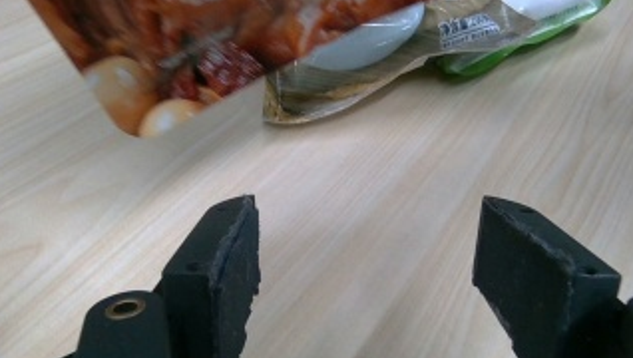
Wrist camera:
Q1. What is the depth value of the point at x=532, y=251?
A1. 0.081 m

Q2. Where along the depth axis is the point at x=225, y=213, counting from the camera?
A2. 0.093 m

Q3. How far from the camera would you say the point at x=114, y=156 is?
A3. 0.216 m

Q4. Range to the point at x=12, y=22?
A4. 0.292 m

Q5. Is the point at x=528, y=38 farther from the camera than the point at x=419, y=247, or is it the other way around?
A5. The point at x=528, y=38

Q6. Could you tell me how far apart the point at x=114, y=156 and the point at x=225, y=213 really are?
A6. 0.148 m

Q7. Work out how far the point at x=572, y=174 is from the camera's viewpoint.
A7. 0.213 m

